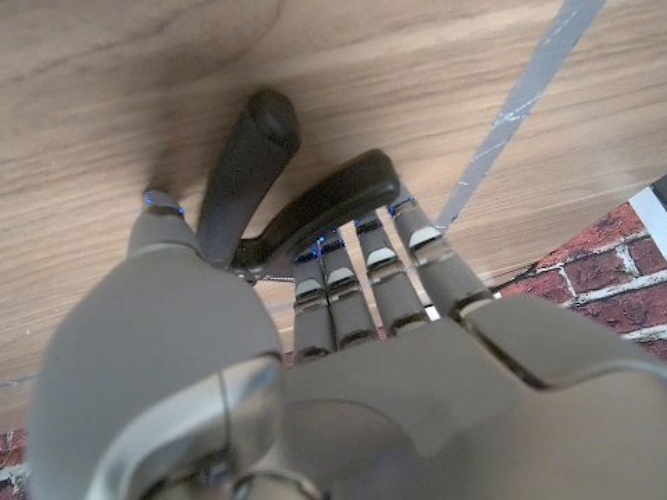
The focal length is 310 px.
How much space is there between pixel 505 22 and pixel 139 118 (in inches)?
4.01

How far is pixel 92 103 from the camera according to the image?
7.2 centimetres

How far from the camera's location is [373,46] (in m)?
0.084

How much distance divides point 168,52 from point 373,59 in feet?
0.169

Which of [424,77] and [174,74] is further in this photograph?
[424,77]

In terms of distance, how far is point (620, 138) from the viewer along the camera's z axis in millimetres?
159

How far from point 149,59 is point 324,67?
4.3 centimetres

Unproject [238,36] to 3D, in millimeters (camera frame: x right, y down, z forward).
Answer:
(-22, -45, 71)

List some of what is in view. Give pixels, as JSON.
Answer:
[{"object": "grip strengthener", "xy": [335, 199]}]

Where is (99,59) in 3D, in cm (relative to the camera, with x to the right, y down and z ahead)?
(-5.2, -3.9, 6.6)

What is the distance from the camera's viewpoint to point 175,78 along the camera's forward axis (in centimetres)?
7.4

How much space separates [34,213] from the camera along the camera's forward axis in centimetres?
9.2

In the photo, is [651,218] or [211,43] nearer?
[211,43]

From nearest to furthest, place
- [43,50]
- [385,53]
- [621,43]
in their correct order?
[43,50], [385,53], [621,43]

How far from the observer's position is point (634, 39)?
11.0 centimetres

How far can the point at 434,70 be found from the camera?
0.095 metres

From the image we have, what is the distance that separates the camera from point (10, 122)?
70mm
